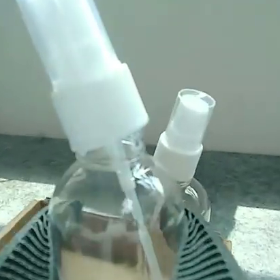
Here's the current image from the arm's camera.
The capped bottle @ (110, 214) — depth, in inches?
3.7 inches

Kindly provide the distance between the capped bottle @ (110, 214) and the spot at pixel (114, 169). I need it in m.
0.014 meters

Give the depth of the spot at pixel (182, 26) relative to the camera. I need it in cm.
33.7 centimeters

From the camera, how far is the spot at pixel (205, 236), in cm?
9.9 centimeters

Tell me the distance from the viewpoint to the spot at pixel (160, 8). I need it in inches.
13.1 inches

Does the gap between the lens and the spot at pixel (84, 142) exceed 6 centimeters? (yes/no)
Yes

